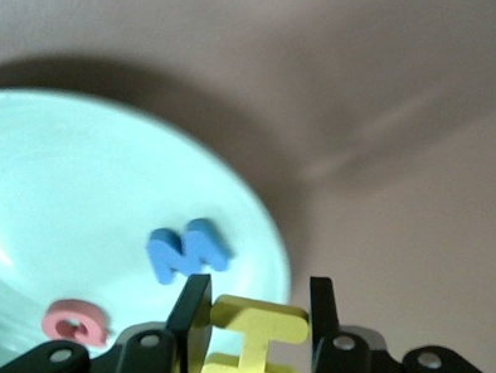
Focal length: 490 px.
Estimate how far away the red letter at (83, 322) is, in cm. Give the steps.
Physical size ≈ 3.5 cm
Edge pixels: (44, 314), (107, 328)
Apparent size = √((107 − 44)² + (328 − 314)²) = 65 px
Distance = focal length × physical size / apparent size = 490 × 3.5 / 65 = 26.4 cm
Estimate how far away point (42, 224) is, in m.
0.238
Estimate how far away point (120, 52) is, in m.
0.195
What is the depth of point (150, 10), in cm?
18.6
